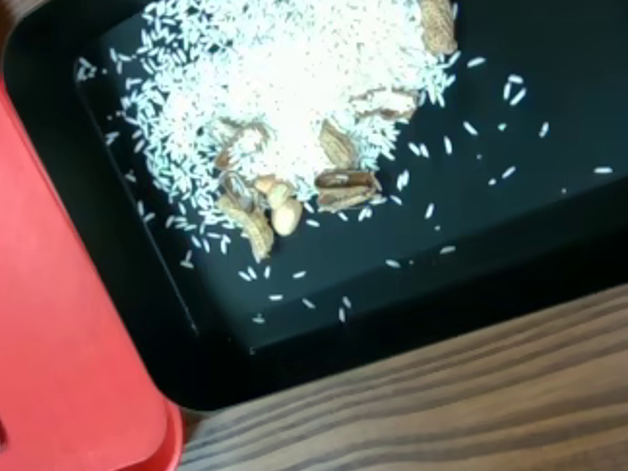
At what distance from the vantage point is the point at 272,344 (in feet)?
0.995

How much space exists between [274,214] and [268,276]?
0.100 ft

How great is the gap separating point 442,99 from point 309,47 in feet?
0.191

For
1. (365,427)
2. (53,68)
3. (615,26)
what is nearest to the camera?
(615,26)

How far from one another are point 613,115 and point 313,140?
117 millimetres

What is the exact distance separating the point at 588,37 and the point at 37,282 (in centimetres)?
27.8

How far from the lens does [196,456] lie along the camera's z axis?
33.2 centimetres

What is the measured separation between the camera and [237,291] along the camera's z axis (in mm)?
301

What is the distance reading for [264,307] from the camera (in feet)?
0.984

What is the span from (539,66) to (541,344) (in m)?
0.117

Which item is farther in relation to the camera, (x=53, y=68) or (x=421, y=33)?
(x=53, y=68)

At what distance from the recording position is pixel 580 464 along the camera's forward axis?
29.0 cm

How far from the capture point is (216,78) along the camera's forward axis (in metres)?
0.277

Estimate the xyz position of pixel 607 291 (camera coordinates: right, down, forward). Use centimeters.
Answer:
(10.5, 2.1, 23.4)

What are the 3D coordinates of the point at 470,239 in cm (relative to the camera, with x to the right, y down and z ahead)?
(6.6, 0.2, 27.3)

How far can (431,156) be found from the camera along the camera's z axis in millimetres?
268

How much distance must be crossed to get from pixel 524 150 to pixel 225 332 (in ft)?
0.520

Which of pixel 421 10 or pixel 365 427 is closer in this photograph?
pixel 421 10

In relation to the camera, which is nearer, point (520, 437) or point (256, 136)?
point (256, 136)

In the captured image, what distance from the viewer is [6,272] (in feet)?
1.069

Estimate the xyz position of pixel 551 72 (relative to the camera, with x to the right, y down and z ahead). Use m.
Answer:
(0.091, -0.062, 0.253)

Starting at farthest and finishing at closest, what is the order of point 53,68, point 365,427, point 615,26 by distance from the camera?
point 365,427 → point 53,68 → point 615,26

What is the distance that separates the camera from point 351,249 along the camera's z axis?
0.933 ft
